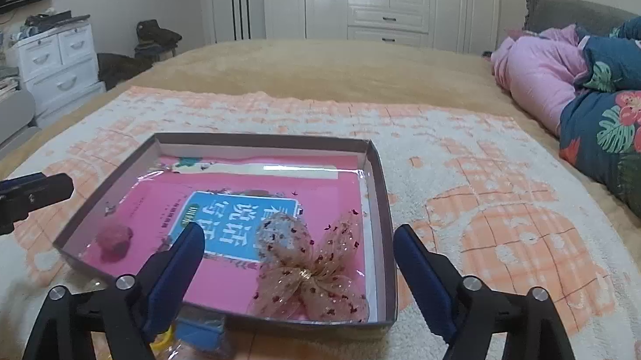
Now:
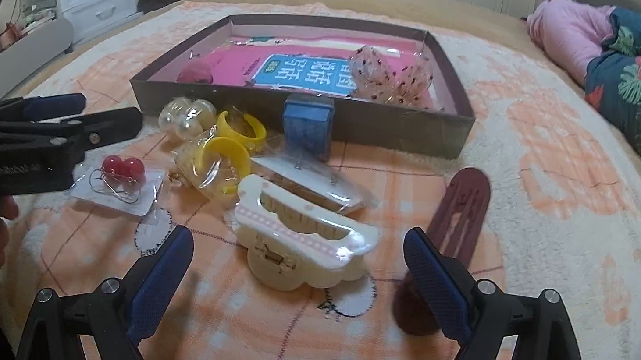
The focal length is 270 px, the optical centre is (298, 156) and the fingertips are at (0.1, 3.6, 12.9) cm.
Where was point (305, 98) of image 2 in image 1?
[196, 316]
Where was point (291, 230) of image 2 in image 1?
out of view
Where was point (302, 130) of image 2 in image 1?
[197, 348]
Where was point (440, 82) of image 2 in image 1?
[376, 230]
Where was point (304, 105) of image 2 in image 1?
[194, 326]
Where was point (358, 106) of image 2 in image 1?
[254, 322]
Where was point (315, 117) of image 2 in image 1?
[202, 343]
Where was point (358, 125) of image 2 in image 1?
[261, 327]
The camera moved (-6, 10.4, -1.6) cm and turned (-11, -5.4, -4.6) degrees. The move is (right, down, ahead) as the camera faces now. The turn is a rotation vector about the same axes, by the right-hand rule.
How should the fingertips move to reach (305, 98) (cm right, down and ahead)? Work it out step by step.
Match in image 1: (196, 316)
Lens distortion: too large to triangulate
Depth by eye ≈ 17.5 cm
Right of the camera = (x − centre x) × depth ÷ focal length = (305 − 298) × 17.5 ÷ 270 = 0.5 cm
Down from the camera = (y − centre y) × depth ÷ focal length = (98 − 156) × 17.5 ÷ 270 = -3.8 cm
From the fingertips = (right, down, depth) − fingertips = (0.5, -3.8, 17.5) − (0.1, 3.6, 12.9) = (0.4, -7.4, 4.6) cm
Between the fingers? no
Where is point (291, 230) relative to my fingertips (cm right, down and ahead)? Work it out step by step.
Match in image 1: out of view, so can't triangulate
Depth by eye ≈ 11.6 cm
Right of the camera = (x − centre x) × depth ÷ focal length = (291 − 298) × 11.6 ÷ 270 = -0.3 cm
Down from the camera = (y − centre y) × depth ÷ focal length = (230 − 156) × 11.6 ÷ 270 = 3.2 cm
From the fingertips = (right, down, depth) − fingertips = (-0.3, 3.2, 11.6) − (0.1, 3.6, 12.9) = (-0.4, -0.4, -1.3) cm
Between the fingers? yes
